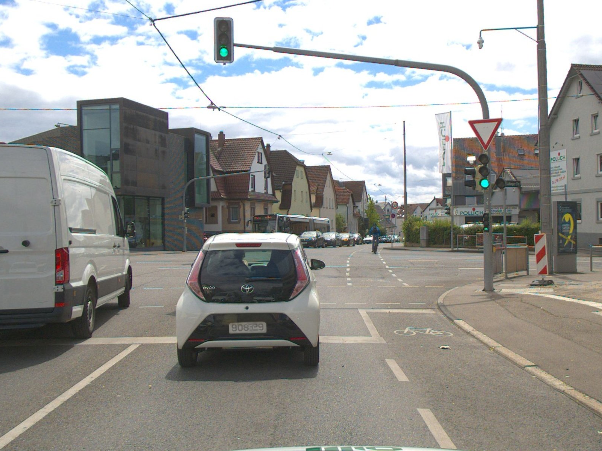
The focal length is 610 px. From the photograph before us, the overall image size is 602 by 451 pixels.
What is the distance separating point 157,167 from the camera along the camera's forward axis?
146ft

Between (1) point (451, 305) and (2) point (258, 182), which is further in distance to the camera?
(2) point (258, 182)

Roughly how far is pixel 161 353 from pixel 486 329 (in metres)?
4.80

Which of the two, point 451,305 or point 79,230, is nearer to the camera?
point 79,230

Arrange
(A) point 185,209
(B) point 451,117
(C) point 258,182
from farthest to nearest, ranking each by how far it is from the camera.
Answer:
(C) point 258,182 > (B) point 451,117 > (A) point 185,209

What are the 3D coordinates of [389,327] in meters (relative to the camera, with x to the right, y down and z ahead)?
(1.41, 1.56, 9.64)

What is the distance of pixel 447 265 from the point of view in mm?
26187

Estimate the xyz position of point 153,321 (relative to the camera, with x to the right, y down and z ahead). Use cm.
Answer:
(-250, 155, 1044)

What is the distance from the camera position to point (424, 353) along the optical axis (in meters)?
7.69

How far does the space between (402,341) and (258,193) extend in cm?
5582

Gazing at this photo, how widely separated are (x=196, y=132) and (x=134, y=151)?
31.7 feet

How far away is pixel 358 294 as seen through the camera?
14.6 meters

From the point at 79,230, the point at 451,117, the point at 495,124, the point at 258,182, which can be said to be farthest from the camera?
the point at 258,182

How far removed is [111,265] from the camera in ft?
33.3

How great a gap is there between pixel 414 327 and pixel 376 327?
23.7 inches

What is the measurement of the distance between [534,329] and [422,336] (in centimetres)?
169

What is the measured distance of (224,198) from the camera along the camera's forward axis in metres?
59.4

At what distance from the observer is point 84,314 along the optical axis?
27.2 feet

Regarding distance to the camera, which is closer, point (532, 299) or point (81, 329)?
point (81, 329)

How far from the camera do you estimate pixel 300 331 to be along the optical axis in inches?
249

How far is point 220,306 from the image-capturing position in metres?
6.48

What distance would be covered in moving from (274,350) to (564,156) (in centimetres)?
4467

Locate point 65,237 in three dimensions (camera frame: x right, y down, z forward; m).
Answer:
(-2.93, 0.14, 7.65)
